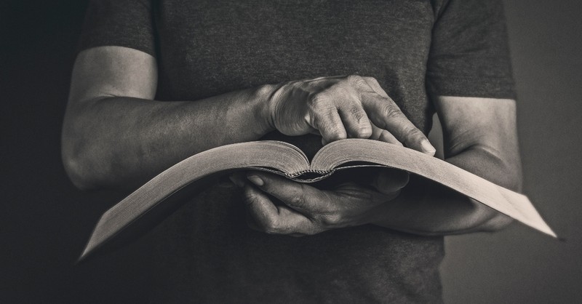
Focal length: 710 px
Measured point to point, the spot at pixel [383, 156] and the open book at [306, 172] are 0.074 m apart.
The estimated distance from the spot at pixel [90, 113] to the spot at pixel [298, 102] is 0.349 m.
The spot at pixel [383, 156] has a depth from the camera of 0.667 m.
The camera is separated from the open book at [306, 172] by 0.678 m.
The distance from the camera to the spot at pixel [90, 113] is 0.966 m.
